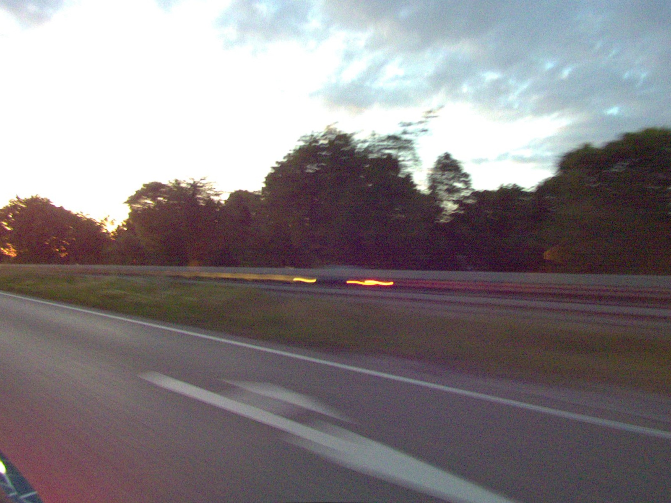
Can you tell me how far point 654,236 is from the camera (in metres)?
17.3

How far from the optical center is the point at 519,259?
31775 millimetres

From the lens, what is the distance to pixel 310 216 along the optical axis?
1086 inches

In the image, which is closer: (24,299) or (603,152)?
(24,299)

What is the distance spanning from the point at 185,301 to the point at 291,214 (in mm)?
15795

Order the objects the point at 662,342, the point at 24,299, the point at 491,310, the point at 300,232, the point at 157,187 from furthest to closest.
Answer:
the point at 157,187, the point at 300,232, the point at 24,299, the point at 491,310, the point at 662,342

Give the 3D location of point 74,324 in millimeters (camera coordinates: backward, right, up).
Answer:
(-9388, -5943, -1612)

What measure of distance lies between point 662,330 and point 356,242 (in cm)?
2140

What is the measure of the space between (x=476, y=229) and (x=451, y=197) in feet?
10.0

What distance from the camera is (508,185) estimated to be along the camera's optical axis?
37337mm

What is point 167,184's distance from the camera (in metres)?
38.1

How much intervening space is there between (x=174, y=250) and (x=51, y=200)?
157 feet

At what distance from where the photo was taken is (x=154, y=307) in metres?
11.2

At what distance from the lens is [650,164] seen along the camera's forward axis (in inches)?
1181

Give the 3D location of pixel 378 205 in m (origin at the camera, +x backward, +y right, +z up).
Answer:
(-22.53, 2.31, 2.42)

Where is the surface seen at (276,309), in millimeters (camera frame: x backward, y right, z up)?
(-10020, -1410, -1343)

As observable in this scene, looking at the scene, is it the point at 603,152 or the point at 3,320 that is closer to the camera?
the point at 3,320

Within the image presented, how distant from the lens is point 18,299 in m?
15.6

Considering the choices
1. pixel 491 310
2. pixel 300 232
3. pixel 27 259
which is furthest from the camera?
pixel 27 259

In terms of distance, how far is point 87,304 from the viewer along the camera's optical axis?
12825 mm

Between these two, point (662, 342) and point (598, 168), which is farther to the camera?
point (598, 168)

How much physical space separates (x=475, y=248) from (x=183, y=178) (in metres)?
25.5

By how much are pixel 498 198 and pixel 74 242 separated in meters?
50.6
